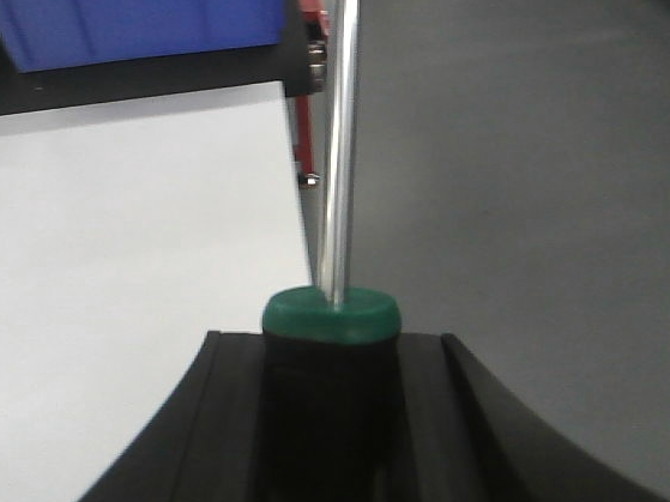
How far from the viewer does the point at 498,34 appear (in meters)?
2.596

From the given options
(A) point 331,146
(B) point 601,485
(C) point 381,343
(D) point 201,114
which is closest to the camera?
(B) point 601,485

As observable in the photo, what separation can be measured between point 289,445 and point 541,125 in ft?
7.201

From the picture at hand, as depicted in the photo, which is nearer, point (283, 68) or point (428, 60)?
point (283, 68)

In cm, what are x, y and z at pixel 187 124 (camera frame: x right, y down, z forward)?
(-22.6, -19.6, 90.1)

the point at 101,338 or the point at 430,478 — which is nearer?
the point at 430,478

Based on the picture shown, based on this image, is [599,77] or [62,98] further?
[599,77]

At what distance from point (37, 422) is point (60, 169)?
397mm

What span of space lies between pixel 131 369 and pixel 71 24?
0.582 m

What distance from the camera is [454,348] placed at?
10.9 cm

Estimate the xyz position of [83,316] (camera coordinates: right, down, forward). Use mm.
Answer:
(-277, 72, 660)

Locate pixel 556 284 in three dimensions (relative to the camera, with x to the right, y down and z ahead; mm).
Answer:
(597, 90, 1611)

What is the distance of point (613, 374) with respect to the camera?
1.416 m

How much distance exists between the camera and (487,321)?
5.050 ft

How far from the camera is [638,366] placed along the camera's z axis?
4.683ft

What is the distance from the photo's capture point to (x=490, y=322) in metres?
1.539

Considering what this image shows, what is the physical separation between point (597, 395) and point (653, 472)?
0.613 feet

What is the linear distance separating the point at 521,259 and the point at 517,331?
0.828 feet

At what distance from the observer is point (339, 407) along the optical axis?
0.102 meters

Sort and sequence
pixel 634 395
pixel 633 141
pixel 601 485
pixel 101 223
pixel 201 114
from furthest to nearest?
pixel 633 141, pixel 634 395, pixel 201 114, pixel 101 223, pixel 601 485

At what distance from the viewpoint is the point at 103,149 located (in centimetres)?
86.7

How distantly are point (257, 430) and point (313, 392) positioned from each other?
19 mm

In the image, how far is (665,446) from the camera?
1292 mm
